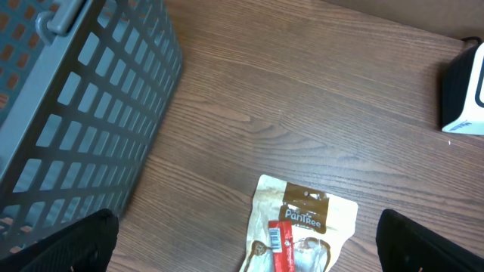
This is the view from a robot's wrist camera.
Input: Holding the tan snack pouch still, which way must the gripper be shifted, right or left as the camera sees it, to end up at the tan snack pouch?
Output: right
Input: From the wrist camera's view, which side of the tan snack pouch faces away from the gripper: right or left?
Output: right
